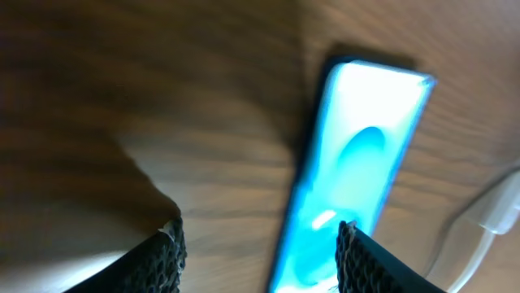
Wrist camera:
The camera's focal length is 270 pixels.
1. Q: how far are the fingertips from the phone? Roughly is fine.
3 in
